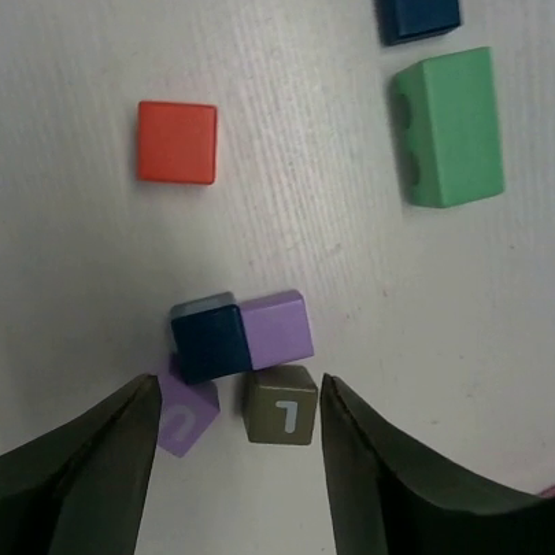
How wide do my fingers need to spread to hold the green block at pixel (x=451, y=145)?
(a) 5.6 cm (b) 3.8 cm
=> (b) 3.8 cm
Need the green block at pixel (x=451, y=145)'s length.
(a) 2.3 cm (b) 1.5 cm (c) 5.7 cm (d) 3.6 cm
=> (c) 5.7 cm
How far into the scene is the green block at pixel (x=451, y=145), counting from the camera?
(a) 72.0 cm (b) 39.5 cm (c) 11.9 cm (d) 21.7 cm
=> (d) 21.7 cm
